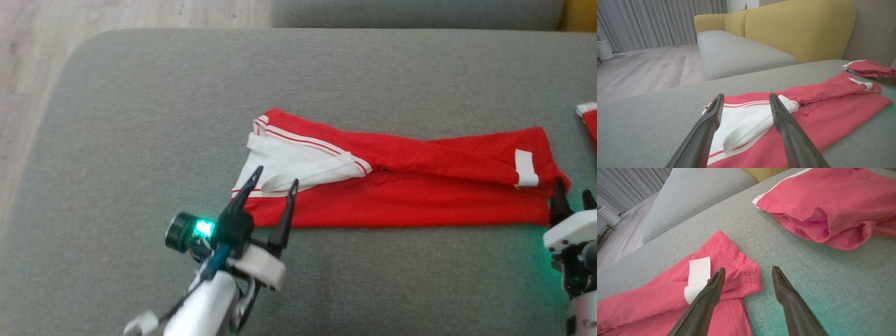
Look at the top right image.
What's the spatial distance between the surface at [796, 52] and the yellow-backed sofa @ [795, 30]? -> 14 cm
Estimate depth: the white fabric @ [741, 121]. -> 19 cm
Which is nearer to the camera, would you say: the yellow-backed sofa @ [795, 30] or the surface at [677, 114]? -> the surface at [677, 114]
